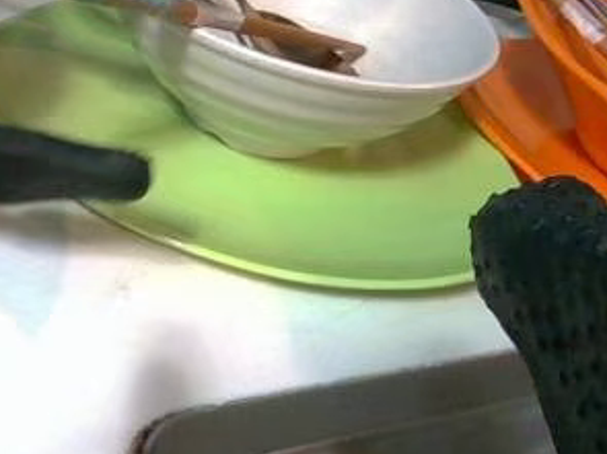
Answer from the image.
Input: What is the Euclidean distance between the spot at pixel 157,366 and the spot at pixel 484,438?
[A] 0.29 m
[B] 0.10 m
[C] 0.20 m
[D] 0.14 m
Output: [B] 0.10 m
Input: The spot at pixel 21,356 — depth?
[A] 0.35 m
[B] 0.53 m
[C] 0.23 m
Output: [C] 0.23 m
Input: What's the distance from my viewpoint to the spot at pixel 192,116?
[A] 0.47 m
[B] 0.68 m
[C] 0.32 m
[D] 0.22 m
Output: [C] 0.32 m
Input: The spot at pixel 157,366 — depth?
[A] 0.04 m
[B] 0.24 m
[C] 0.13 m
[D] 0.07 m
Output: [B] 0.24 m
